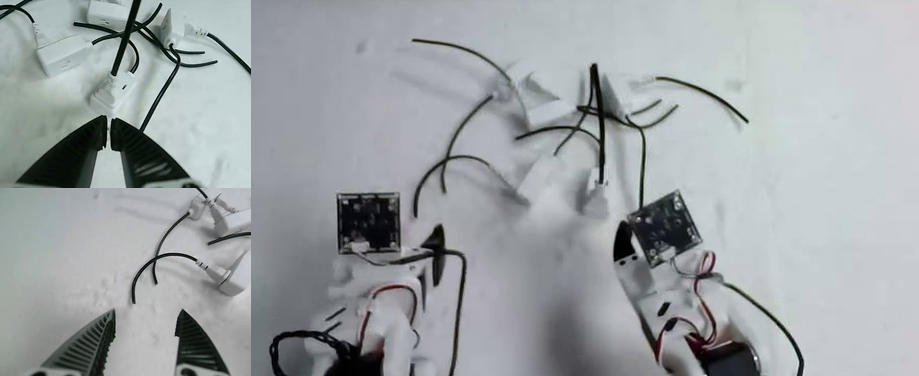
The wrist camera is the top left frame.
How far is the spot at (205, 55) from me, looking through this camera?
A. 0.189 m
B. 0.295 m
B
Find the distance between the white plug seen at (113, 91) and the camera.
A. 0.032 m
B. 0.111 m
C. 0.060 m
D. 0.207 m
D
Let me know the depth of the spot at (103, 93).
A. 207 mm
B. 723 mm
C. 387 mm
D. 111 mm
A
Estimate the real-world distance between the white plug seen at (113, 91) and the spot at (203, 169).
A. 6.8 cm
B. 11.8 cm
B
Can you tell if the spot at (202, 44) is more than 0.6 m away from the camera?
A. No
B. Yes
A
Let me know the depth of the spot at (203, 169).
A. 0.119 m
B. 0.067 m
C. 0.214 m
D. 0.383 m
C
